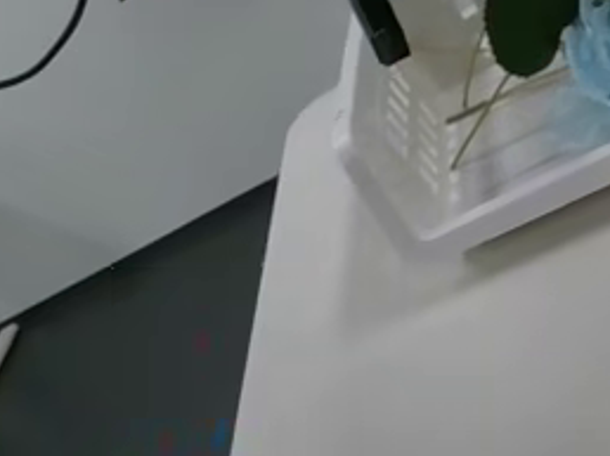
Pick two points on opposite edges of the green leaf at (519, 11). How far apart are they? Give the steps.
Physical size ≈ 5.3 cm
Edges: (488, 3), (568, 24)
Size in pixels = √((568 − 488)² + (24 − 3)²) = 83 px
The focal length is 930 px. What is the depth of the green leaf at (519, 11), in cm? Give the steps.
Depth = focal length × physical size / size in pixels = 930 × 5.3 / 83 = 59.4 cm
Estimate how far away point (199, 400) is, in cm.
221.8
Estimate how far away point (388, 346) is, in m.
0.626
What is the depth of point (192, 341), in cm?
244.7
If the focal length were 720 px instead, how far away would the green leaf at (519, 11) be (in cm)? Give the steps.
Depth = focal length × physical size / size in pixels = 720 × 5.3 / 83 = 46.0 cm
